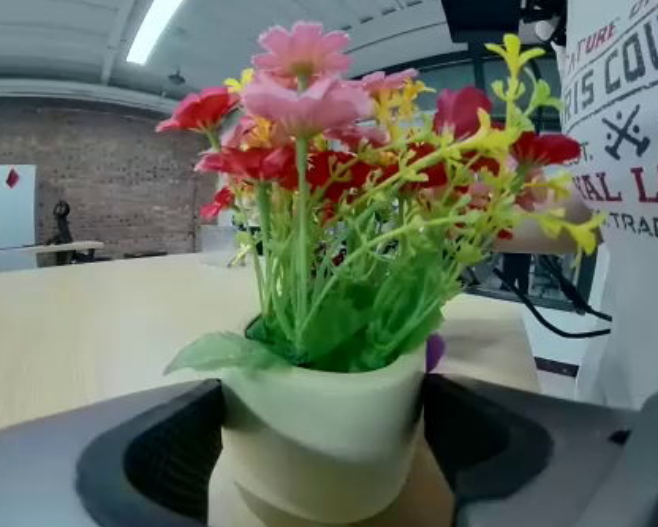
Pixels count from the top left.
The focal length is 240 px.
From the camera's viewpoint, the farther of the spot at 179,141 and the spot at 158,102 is the spot at 179,141.
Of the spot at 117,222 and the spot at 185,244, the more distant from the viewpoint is the spot at 185,244.
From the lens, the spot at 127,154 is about 2.58m away.
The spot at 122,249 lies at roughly 2.78m from the camera.
